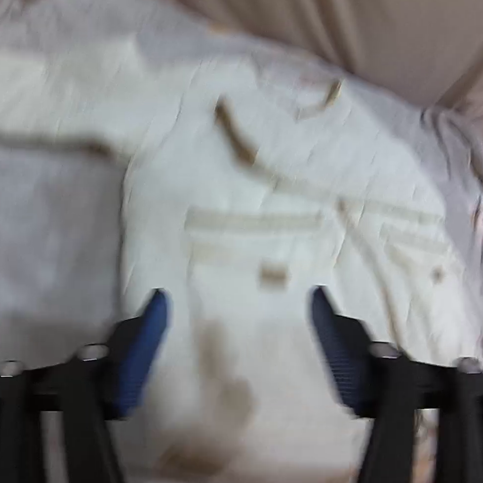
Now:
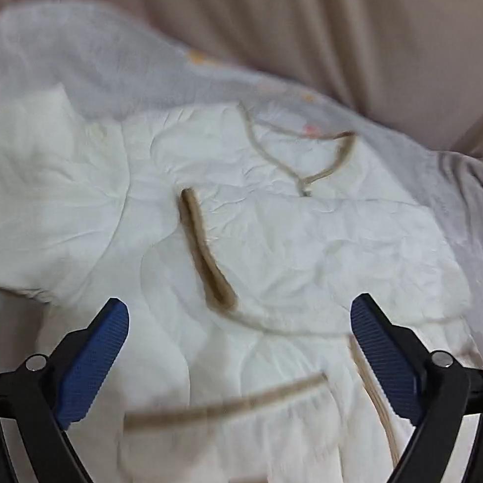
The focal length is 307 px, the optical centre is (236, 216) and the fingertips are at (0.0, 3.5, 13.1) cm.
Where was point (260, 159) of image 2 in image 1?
[266, 96]
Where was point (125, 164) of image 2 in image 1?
[177, 88]
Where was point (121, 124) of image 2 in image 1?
[172, 65]
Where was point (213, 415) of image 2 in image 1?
[245, 228]
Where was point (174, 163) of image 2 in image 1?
[208, 91]
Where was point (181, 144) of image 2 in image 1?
[211, 82]
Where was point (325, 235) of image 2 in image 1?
[316, 140]
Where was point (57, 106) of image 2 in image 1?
[130, 50]
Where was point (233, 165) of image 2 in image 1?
[249, 95]
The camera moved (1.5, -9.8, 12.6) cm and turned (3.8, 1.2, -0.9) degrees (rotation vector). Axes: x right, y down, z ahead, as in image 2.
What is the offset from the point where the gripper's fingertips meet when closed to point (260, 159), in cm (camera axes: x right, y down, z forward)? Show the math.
Same point in image 1: (266, 96)
Lens distortion: too large to triangulate
Estimated depth ≈ 33.1 cm
Right of the camera ≈ 2.6 cm
Down from the camera ≈ -6.3 cm
From the fingertips = (right, down, depth) - fingertips = (2.6, -6.3, 33.1) - (0.0, 3.5, 13.1) = (2.6, -9.8, 20.0) cm
If I closed now, would that point be between the fingertips? no
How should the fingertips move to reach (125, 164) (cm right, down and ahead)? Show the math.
Same point in image 1: (177, 88)
Lens distortion: too large to triangulate
Estimated depth ≈ 25.1 cm
Right of the camera ≈ -9.6 cm
Down from the camera ≈ -4.5 cm
From the fingertips = (right, down, depth) - fingertips = (-9.6, -4.5, 25.1) - (0.0, 3.5, 13.1) = (-9.6, -8.0, 12.0) cm
If I closed now, would that point be between the fingertips? no
